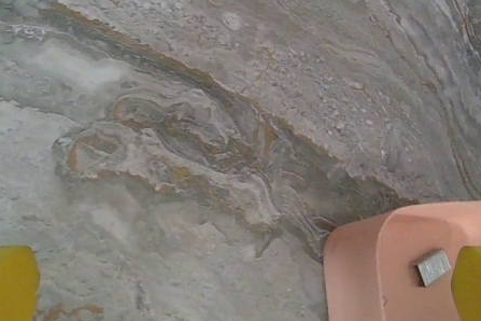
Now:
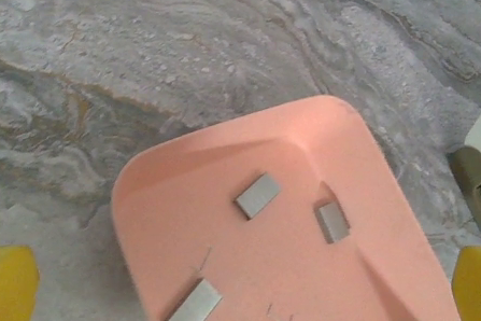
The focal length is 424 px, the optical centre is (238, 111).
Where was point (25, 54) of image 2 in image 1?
[228, 74]
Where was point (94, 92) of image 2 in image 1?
[279, 124]
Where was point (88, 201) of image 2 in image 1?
[264, 232]
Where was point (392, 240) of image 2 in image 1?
out of view
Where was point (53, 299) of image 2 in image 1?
out of view
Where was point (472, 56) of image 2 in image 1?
out of view
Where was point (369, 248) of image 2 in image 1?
out of view
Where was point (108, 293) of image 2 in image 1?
out of view
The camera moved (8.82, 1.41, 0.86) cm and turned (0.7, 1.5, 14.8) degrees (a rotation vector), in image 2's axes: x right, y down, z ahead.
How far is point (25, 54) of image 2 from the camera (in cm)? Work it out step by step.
In image 1: (228, 74)
Lens distortion: small
Without the rotation = (228, 74) rotated by (-0.7, -1.5, -14.8) degrees = (209, 84)
Disparity in x = 209 - 25 = 184 px
Pixels from centre = 209 - 238 = -29 px
Depth = (focal length × move right - pixels from centre × move ahead) / disparity = (424 × 8.82 - (-29) × 0.86) / 184 = (3739.68 - (-24.94)) / 184 = 3764.62 / 184 = 20.5 cm
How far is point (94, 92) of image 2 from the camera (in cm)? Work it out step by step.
In image 1: (279, 124)
Lens distortion: small
Without the rotation = (279, 124) rotated by (-0.7, -1.5, -14.8) degrees = (271, 120)
Disparity in x = 271 - 94 = 177 px
Pixels from centre = 271 - 238 = 33 px
Depth = (focal length × move right - pixels from centre × move ahead) / disparity = (424 × 8.82 - 33 × 0.86) / 177 = (3739.68 - 28.38) / 177 = 3711.3 / 177 = 21.0 cm
